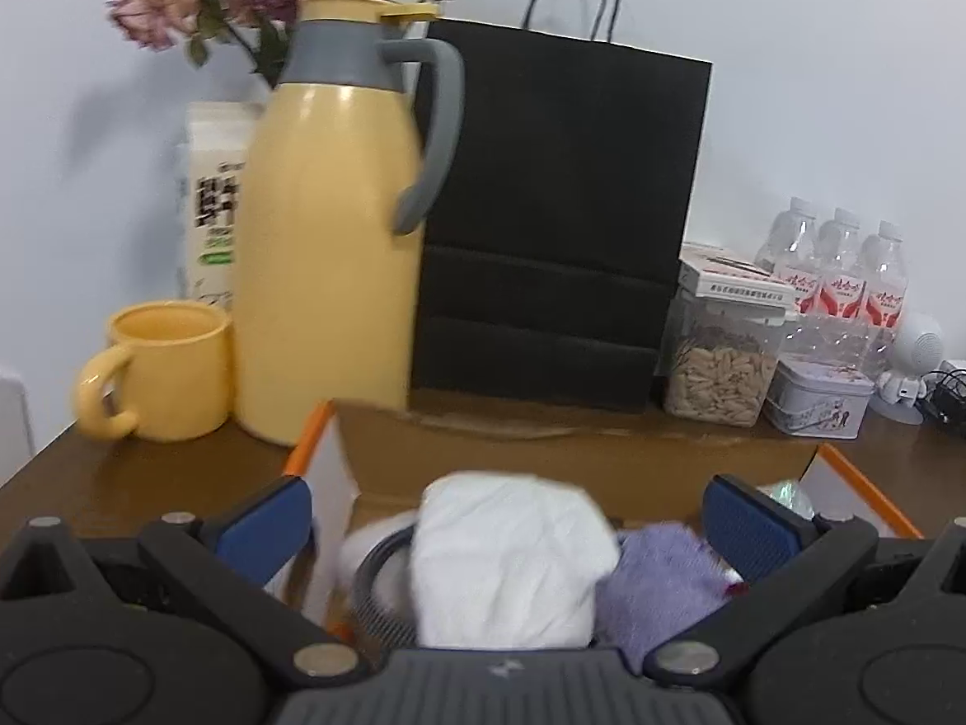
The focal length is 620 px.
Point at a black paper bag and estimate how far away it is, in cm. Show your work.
Location: (554, 238)
Edges: (526, 400), (572, 38)
Span in the image = √((572 − 526)² + (400 − 38)²) = 365 px
Physical span ≈ 32.3 cm
Distance = focal length × physical span / span in the image = 620 × 32.3 / 365 = 54.9 cm
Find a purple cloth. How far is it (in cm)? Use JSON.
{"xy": [656, 573], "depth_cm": 27.2}
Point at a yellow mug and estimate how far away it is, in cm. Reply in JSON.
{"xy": [166, 372], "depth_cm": 36.9}
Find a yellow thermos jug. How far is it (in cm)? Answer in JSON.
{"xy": [321, 271], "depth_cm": 38.0}
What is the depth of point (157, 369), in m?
0.365
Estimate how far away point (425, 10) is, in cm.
35.0
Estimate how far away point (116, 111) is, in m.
0.578
